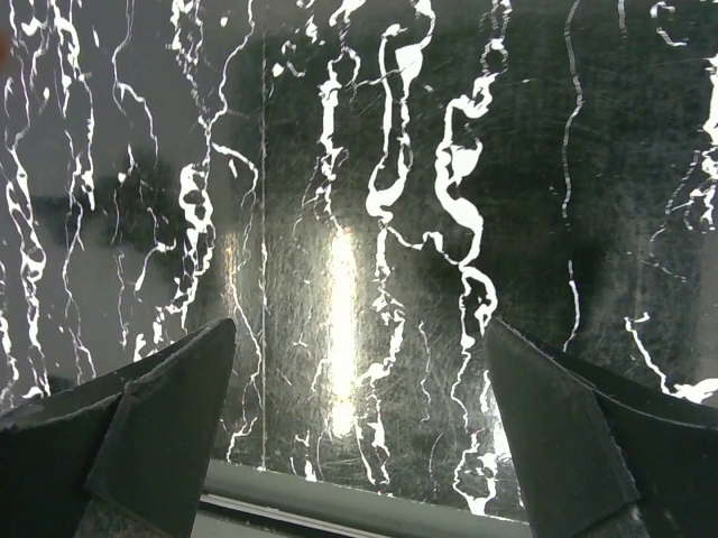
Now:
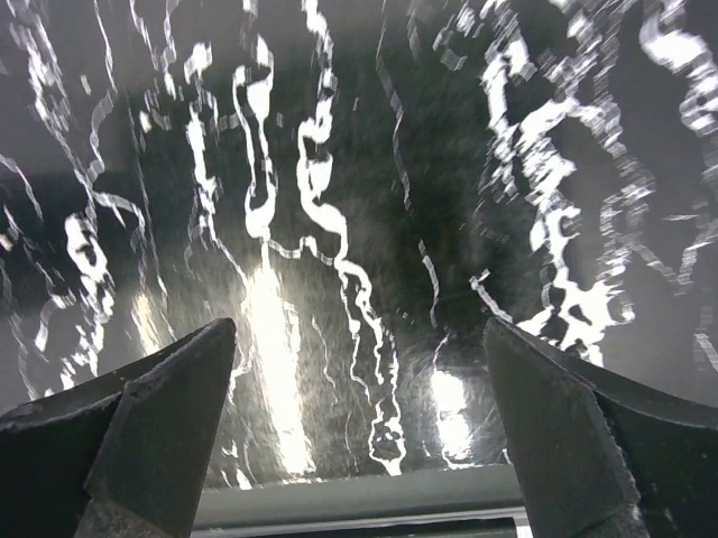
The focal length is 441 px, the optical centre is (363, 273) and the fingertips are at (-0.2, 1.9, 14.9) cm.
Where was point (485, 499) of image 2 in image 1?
out of view
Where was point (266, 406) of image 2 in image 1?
[350, 403]
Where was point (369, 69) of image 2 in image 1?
[552, 41]
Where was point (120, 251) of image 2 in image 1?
[228, 204]
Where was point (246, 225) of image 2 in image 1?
[366, 203]
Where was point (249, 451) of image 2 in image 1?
[322, 444]
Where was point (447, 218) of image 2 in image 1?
[612, 238]
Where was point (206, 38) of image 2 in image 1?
out of view
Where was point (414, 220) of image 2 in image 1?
[568, 234]
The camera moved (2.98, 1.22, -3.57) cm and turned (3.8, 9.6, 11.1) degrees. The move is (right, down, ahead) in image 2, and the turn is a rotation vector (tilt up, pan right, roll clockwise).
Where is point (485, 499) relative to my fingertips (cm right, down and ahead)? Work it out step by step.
Same point in image 1: out of view, so can't triangulate
Estimated depth ~ 28.7 cm
Right of the camera ~ 8.0 cm
Down from the camera ~ 14.9 cm
Offset = (right, down, depth) - fingertips = (8.0, 14.9, 28.7) - (-0.2, 1.9, 14.9) = (8.2, 13.0, 13.8) cm
Between the fingers? no
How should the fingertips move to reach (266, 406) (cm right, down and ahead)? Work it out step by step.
Same point in image 1: (350, 403)
Lens distortion: small
Without the rotation = (350, 403) rotated by (-3.8, -9.6, -11.1) degrees = (304, 445)
Shift in y = 445 - 406 = 39 px
Pixels from centre = 445 - 273 = 172 px
Depth = (focal length * move down - pixels from centre * move ahead) / shift = (441 * 1.22 - 172 * (-3.57)) / 39 = (538.02 - (-614.04)) / 39 = 1152.06 / 39 = 29.5 cm
Right of the camera = (x - centre x) * depth / focal length = (266 - 363) * 29.5 / 441 = -6.5 cm
Down from the camera = (y - centre y) * depth / focal length = (406 - 273) * 29.5 / 441 = 8.9 cm
Offset = (right, down, depth) - fingertips = (-6.5, 8.9, 29.5) - (-0.2, 1.9, 14.9) = (-6.3, 7.0, 14.6) cm
Between the fingers? no
